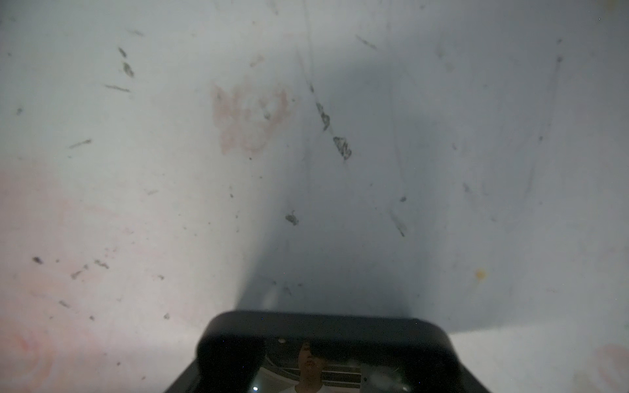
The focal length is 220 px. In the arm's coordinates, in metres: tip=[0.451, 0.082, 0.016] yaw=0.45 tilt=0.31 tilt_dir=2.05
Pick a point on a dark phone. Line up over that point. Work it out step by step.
Dark phone: at (247, 355)
Going straight down, the gripper lands at: (318, 327)
Gap right in the picture: about -0.028 m
Gap up in the picture: about -0.004 m
Picture right, in the arm's axes = (cos(yaw), sin(yaw)) = (cos(0.45), sin(0.45)) = (0.900, 0.435)
Picture up, in the arm's axes = (-sin(yaw), cos(yaw)) = (-0.435, 0.900)
Move = gap right * picture right + gap up * picture up = -0.028 * (0.900, 0.435) + (-0.004) * (-0.435, 0.900) = (-0.023, -0.016) m
Goal = tip + move = (0.451, 0.082) + (-0.023, -0.016) = (0.428, 0.066) m
Distance to move = sqrt((-0.023)^2 + (-0.016)^2) = 0.028 m
Lined up before the move (within 0.02 m)? 0.028 >= 0.02, so no
